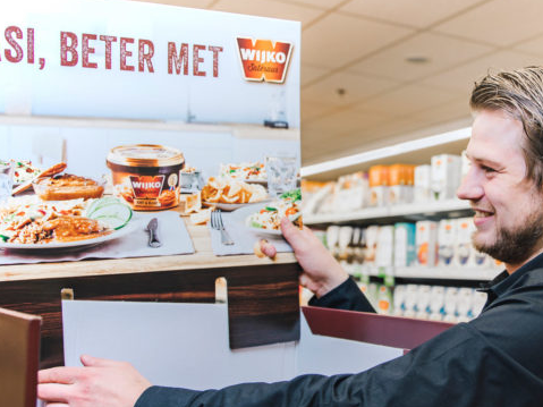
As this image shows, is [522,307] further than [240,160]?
No

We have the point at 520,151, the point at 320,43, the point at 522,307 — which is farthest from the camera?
the point at 320,43

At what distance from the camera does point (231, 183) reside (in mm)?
1302

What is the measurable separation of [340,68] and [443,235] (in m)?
2.81

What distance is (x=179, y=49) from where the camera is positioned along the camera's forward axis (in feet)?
4.28

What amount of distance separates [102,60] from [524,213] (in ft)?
2.45

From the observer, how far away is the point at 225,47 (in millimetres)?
1339

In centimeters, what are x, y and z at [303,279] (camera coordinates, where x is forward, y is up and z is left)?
(154, -16, -7)

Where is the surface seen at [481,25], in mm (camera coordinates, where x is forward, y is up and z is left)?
(4898, 1243, -1463)

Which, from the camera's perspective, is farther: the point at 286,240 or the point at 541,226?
the point at 286,240

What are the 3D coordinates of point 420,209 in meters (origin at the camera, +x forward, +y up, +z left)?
(3.76, -0.03, -0.79)

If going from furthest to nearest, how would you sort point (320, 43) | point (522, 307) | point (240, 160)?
point (320, 43)
point (240, 160)
point (522, 307)

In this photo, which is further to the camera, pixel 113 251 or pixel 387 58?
pixel 387 58

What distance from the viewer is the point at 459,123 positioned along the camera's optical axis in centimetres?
788

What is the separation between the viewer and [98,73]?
1.24 metres

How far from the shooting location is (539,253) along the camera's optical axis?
113cm

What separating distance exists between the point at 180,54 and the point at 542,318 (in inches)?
30.5

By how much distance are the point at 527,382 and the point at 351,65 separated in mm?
5390

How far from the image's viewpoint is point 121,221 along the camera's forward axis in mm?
1212

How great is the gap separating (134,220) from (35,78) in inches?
10.9

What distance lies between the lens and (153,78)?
4.20ft

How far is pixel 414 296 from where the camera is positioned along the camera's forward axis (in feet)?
12.9

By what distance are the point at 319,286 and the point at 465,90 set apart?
5.55 meters
